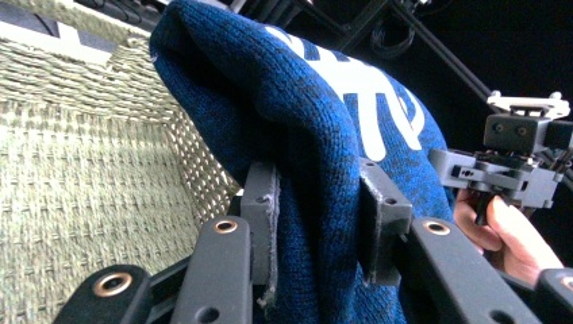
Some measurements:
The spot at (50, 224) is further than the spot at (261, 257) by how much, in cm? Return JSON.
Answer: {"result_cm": 15.1}
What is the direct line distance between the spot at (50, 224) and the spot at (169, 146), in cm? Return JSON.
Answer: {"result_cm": 15.3}
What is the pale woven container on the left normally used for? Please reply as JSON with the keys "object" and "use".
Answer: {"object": "woven basket", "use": "holding or storing items such as laundry"}
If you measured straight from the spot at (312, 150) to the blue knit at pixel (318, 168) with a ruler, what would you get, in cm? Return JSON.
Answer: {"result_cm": 0.5}
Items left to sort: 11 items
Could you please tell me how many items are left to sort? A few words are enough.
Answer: 11 items
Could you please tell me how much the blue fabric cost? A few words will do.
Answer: Can't tell from the photo.
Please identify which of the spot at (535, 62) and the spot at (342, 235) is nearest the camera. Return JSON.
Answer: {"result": "spot at (342, 235)"}
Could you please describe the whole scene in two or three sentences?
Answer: A grey and black gripper is holding a piece of blue fabric with white lettering or markings on it. A pale woven basket is on the left, and on the right a hand is next to another grey and black mechanical device. The background is mostly dark.
